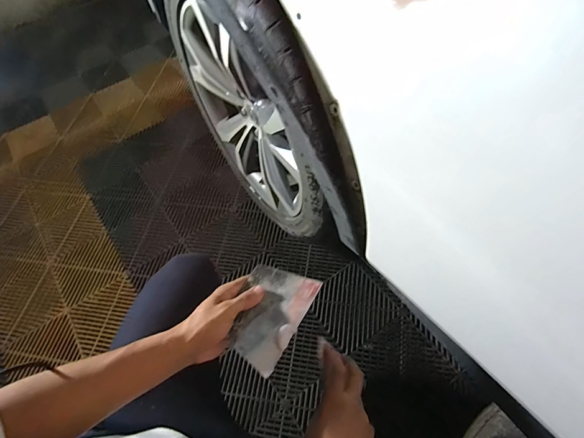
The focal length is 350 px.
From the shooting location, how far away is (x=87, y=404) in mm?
397

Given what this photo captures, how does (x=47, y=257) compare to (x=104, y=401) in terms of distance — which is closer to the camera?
(x=104, y=401)

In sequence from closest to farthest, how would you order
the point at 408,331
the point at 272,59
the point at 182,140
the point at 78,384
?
1. the point at 78,384
2. the point at 272,59
3. the point at 408,331
4. the point at 182,140

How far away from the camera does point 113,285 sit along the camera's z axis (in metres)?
1.081

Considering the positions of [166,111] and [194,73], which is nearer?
[194,73]

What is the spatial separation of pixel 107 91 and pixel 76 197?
0.611 m

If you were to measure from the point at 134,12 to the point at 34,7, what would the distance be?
83.4cm

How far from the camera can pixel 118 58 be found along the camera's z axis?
1.876 meters

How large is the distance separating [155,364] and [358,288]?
2.300ft

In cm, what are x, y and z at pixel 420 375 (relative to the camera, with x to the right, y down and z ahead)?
(32.2, 39.4, 87.8)

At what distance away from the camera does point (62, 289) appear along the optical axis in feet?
3.597

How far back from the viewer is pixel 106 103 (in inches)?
62.28

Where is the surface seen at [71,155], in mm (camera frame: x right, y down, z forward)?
(-878, -252, 1399)

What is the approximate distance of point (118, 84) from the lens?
5.384ft

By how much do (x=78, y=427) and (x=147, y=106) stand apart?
146.3cm

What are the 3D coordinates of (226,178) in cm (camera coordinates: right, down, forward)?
(-23.8, -14.5, 127.5)

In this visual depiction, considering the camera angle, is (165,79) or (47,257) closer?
(47,257)

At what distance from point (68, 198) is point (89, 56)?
38.43 inches

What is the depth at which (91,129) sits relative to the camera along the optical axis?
1.494 metres

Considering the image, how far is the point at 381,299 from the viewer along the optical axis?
1007 mm

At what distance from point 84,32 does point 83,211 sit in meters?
1.147

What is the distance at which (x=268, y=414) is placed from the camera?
33.83 inches

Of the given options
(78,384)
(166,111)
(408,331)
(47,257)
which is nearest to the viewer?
(78,384)
